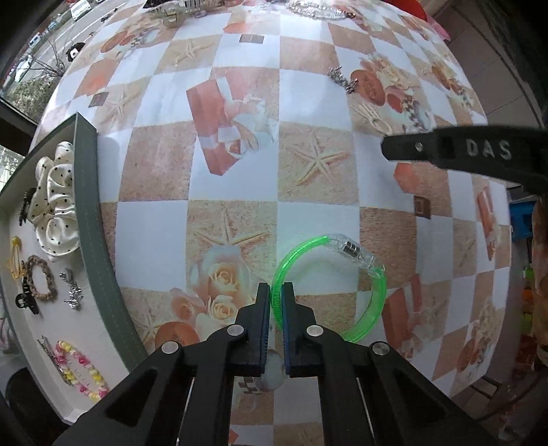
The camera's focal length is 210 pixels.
please estimate depth for the surface at column 206, row 201
Give it in centimetres. 14.3
Checking: how far is the surface at column 206, row 201 from the surface at column 321, row 216 (centimetres)? 8.3
How distant is the surface at column 344, row 108 from the surface at column 236, row 215 (centimetres)? 13.6
Depth of the surface at column 164, row 111 from the viewer (centimetres)? 14.1
depth of the surface at column 254, row 169
Give it in centimetres. 14.8
